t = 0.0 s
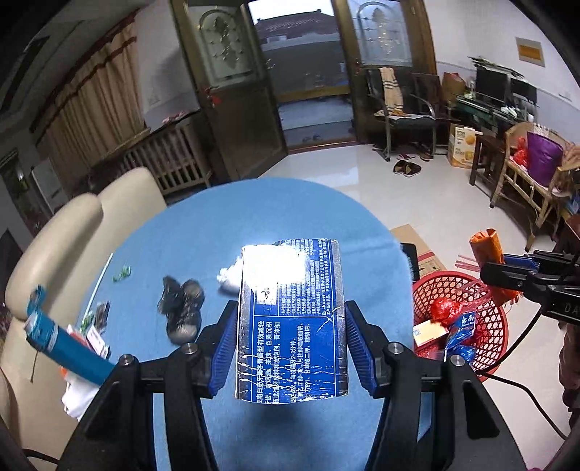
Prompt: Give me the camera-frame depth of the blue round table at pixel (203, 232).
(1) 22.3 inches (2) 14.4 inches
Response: (1)

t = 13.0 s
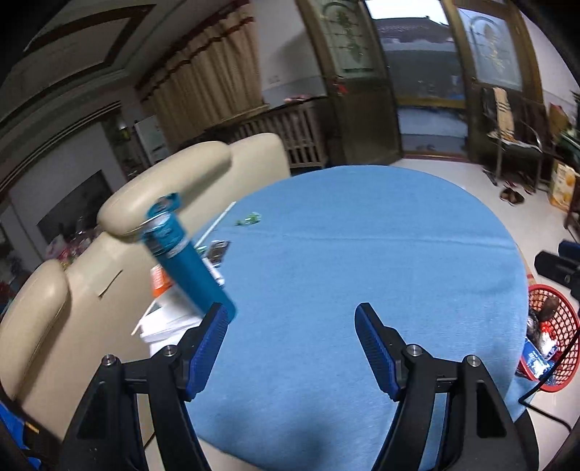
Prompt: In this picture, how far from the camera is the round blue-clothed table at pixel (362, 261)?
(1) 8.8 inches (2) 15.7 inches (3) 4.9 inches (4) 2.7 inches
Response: (2)

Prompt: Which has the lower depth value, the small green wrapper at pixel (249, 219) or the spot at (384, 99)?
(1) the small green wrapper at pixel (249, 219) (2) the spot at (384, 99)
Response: (1)

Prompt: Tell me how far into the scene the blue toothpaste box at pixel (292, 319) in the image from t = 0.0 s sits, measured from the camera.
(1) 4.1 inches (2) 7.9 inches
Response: (1)

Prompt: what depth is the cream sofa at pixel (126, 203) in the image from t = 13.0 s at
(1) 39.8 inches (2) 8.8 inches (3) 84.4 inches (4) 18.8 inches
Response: (4)

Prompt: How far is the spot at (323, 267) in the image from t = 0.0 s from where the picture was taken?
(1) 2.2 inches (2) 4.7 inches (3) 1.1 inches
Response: (2)

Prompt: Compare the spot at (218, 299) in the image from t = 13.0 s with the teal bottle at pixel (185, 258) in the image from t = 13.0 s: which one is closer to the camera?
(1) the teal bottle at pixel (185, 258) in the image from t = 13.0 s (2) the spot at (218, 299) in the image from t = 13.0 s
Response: (1)

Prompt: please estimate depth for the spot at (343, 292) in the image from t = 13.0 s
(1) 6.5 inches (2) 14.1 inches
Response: (2)

